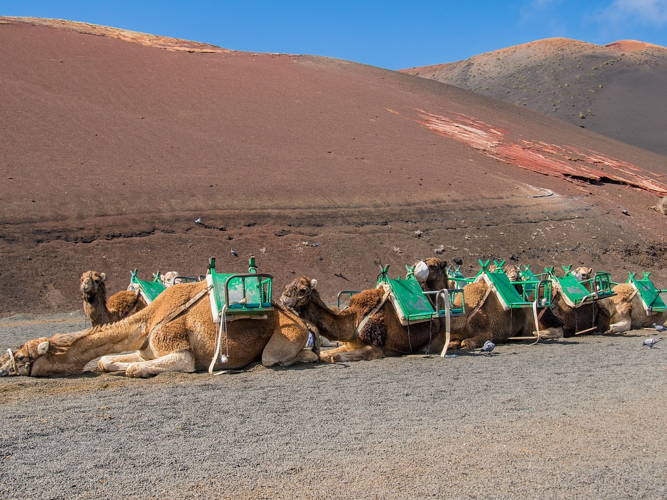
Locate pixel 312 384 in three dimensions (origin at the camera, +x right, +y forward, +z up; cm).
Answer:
(-24, 796, -155)

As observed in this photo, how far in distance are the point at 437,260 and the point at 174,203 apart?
706 inches

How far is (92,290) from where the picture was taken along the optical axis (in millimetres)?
9393

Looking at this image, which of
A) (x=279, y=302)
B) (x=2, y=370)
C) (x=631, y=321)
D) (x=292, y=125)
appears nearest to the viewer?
(x=2, y=370)

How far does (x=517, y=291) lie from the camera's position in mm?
12709

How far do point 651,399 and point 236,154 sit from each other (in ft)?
91.6

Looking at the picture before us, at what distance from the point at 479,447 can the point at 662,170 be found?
48.3 m

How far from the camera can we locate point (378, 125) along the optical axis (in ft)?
139

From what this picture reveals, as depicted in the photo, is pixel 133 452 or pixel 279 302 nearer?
pixel 133 452

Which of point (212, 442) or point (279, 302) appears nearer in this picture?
point (212, 442)

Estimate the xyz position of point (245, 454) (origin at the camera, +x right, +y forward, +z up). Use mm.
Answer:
(-684, 5423, -1596)

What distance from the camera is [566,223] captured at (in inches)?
1268

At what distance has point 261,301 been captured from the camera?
857cm

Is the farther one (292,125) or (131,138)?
(292,125)

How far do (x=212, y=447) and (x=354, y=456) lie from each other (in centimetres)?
114

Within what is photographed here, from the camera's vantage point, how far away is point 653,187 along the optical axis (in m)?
40.9

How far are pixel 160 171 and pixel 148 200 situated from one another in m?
3.35

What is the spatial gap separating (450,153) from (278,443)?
35.6 meters

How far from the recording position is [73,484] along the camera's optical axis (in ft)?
15.5

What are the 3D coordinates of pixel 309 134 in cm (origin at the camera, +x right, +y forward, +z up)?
(-136, 3843, 638)

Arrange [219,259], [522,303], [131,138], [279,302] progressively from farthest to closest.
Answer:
[131,138] → [219,259] → [522,303] → [279,302]

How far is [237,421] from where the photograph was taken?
6.34 meters

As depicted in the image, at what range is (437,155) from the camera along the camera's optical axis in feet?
127
